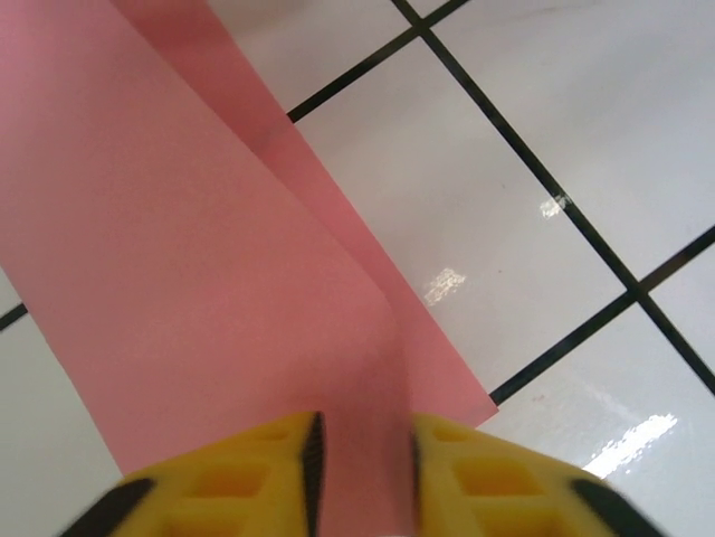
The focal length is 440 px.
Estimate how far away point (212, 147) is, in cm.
13.3
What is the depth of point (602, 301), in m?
0.123
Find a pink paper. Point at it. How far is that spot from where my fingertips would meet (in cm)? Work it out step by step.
Where the fingertips would meet: pixel (362, 432), depth ≈ 9.4 cm
Pink paper: pixel (202, 312), depth ≈ 12.4 cm
Ahead = object depth − fingertip depth = 12.4 − 9.4 = 3.0 cm
Right of the fingertips ≈ -4.4 cm
Down from the fingertips ≈ -2.3 cm
Distance = √(ahead² + right² + down²) = √(3.0² + (-4.4)² + (-2.3)²) = 5.8 cm
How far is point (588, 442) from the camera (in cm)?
11.9
